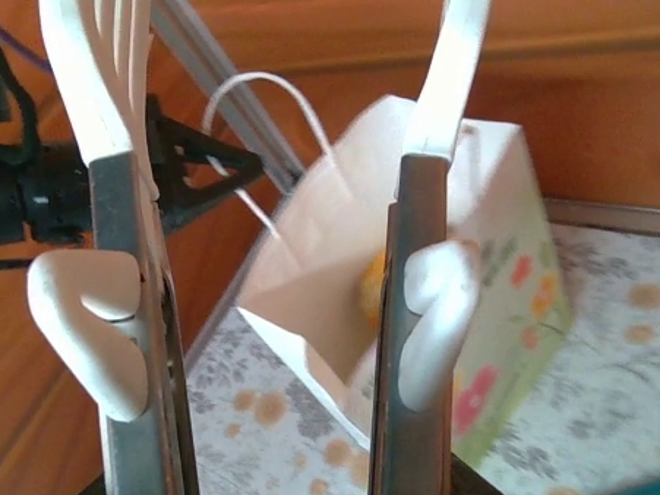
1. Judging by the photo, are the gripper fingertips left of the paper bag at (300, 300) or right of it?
left
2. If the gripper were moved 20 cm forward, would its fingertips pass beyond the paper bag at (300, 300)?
no
